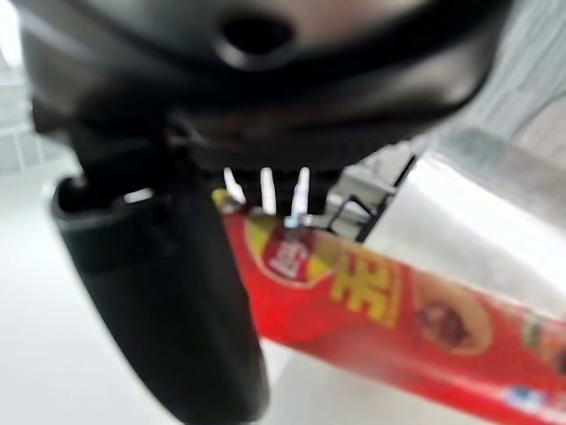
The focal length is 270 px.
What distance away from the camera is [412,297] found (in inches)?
4.72

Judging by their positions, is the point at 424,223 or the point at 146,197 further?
the point at 424,223

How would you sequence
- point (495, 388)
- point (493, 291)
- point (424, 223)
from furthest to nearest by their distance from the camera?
point (424, 223) > point (493, 291) > point (495, 388)

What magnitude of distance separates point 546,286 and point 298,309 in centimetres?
15.5

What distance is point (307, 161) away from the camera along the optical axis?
71 millimetres

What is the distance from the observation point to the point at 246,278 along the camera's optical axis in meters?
0.126

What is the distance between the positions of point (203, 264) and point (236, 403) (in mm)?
44

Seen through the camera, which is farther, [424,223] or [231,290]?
[424,223]

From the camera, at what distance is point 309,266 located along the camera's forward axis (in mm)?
127

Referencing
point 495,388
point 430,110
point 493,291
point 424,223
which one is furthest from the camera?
point 424,223

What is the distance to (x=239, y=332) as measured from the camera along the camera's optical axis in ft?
0.238

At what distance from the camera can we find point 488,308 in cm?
11.8

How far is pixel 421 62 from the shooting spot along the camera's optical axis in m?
0.048

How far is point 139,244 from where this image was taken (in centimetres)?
5.7

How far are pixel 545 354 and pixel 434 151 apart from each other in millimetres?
337

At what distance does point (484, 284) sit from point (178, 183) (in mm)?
245

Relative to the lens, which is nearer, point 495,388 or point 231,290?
point 231,290

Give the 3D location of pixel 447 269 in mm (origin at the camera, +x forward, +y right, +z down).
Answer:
(264, 164, 47)

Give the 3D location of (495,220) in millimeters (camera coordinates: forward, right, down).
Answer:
(219, 175, -1)

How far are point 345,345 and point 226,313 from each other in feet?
0.237

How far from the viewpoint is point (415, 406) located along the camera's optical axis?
244 millimetres

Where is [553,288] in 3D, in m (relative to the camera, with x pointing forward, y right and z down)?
(0.154, 0.158, 0.039)
